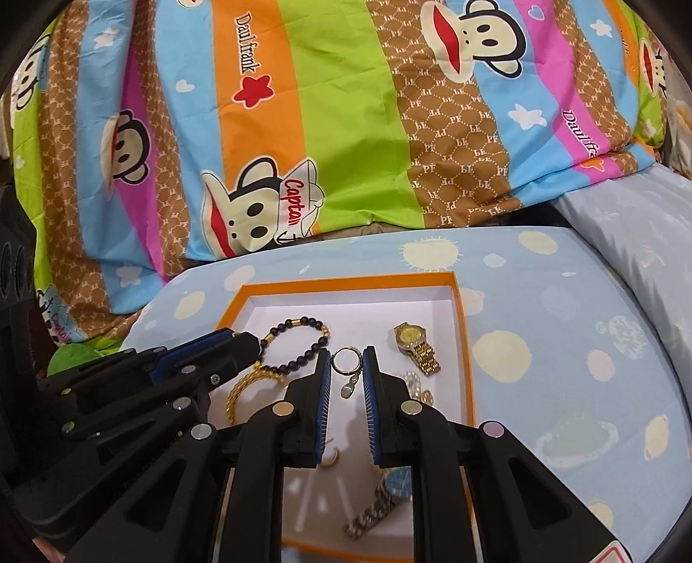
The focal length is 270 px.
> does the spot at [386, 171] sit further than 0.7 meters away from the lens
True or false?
false
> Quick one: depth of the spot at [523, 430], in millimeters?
128 millimeters from the camera.
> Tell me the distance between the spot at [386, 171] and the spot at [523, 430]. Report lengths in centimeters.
Around 34.8 centimeters, point to point.
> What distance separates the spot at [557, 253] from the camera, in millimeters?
Roughly 236 millimeters from the viewpoint.
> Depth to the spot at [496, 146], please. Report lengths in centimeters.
It's roughly 29.6 centimeters from the lens.
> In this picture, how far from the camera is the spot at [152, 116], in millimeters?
Maybe 377 millimeters.
